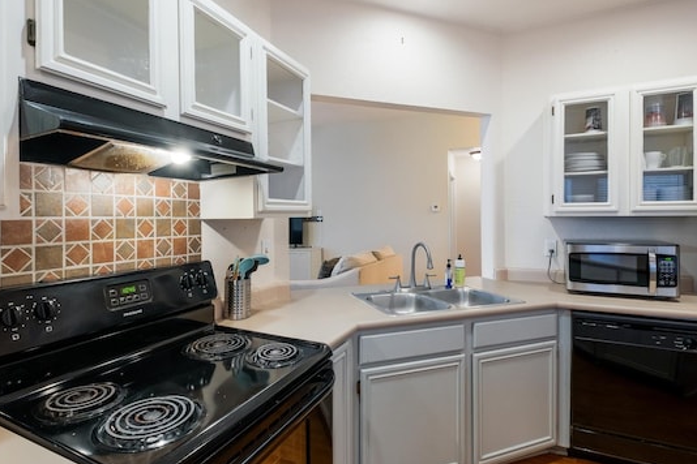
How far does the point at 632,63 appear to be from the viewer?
2410mm

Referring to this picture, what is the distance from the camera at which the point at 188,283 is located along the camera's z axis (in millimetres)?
1427

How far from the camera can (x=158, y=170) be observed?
1.38 metres

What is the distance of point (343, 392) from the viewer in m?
1.54

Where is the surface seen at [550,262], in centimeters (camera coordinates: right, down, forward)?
(142, 21, 264)

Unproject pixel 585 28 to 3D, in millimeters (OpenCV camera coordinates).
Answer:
(1616, -1397, 2521)

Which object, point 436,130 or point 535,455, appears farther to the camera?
point 436,130

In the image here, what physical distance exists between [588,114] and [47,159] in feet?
8.94

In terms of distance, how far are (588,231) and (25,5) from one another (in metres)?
2.95

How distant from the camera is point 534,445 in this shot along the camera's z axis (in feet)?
6.55

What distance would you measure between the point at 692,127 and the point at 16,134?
2939 millimetres

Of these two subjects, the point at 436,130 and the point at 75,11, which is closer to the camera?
the point at 75,11

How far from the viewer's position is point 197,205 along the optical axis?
5.35ft

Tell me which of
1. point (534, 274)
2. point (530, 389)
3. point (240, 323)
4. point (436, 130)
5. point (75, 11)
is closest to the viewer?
point (75, 11)

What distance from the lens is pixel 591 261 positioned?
7.13 ft

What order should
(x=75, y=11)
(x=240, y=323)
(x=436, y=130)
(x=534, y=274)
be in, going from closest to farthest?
(x=75, y=11)
(x=240, y=323)
(x=534, y=274)
(x=436, y=130)

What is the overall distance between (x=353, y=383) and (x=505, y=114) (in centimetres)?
225

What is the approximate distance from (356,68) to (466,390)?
6.35 feet

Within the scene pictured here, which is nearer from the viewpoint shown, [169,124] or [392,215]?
[169,124]

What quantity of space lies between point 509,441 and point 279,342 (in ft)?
4.58

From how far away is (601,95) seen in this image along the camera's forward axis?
7.26 feet

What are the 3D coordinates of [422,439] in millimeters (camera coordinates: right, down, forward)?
(346, 978, 1771)

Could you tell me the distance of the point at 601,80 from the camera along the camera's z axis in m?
2.49
